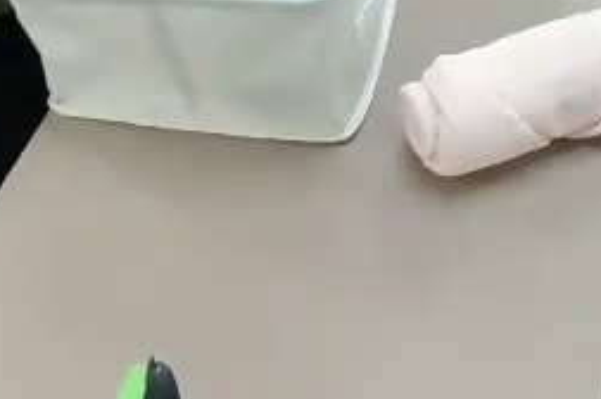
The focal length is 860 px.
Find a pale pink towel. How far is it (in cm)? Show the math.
Pixel: (578, 77)
Edge pixels: (521, 30), (553, 140)
Size in the image = sqrt((553 - 521)**2 + (140 - 30)**2) = 115 px
Actual size ~ 8.5 cm
Depth = focal length * actual size / size in the image = 860 * 8.5 / 115 = 63.6 cm
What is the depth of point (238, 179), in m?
0.66
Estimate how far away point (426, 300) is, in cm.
57.1
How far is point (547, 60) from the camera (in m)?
0.61
